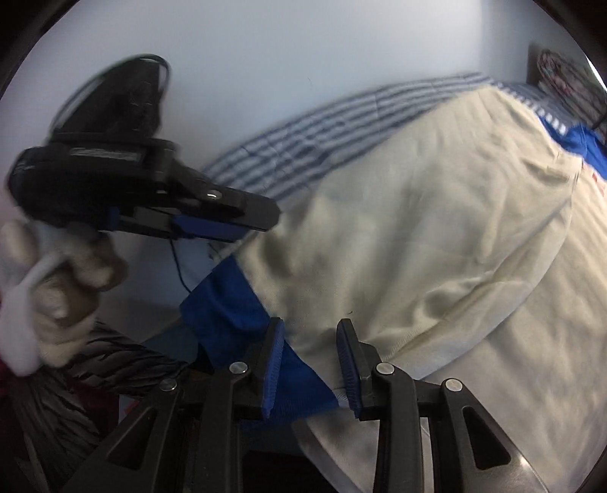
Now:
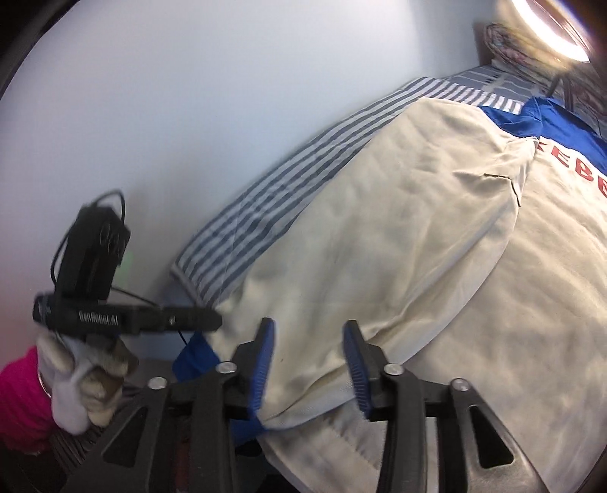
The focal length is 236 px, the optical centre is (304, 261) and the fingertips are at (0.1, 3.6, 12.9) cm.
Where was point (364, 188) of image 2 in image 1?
[444, 141]
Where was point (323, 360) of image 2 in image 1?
[410, 315]
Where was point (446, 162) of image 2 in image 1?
[513, 147]
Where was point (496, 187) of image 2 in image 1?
[558, 182]
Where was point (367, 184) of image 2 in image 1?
[446, 139]
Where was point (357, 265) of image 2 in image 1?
[444, 210]
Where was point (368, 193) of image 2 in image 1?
[448, 147]
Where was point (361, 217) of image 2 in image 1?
[441, 167]
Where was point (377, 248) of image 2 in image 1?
[462, 199]
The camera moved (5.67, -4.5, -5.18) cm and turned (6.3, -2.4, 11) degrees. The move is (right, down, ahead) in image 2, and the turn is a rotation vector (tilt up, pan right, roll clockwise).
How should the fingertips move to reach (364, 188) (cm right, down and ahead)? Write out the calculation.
In image 1: (444, 141)
Lens distortion: too large to triangulate
Depth by eye ≈ 21.9 cm
Right of the camera ≈ 5.9 cm
Down from the camera ≈ -7.2 cm
From the fingertips = (right, down, depth) - fingertips = (5.9, -7.2, 21.9) - (0.1, 3.6, 12.9) = (5.8, -10.8, 9.0) cm
Is that point where the fingertips would close? no
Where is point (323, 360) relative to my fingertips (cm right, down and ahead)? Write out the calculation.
In image 1: (410, 315)
Lens distortion: small
With the camera's turn undone = (410, 315) rotated by (-6.3, 2.4, -11) degrees = (437, 321)
Shift in x = 437 - 323 = 114 px
Pixels from centre = 437 - 304 = 133 px
Depth = (focal length * move right - pixels from centre * move ahead) / shift = (236 * 5.67 - 133 * (-5.18)) / 114 = (1338.12 - (-688.94)) / 114 = 2027.06 / 114 = 17.8 cm
Right of the camera ≈ 1.6 cm
Down from the camera ≈ 8.0 cm
From the fingertips = (right, down, depth) - fingertips = (1.6, 8.0, 17.8) - (0.1, 3.6, 12.9) = (1.5, 4.4, 4.9) cm
Is that point where the fingertips would close? no
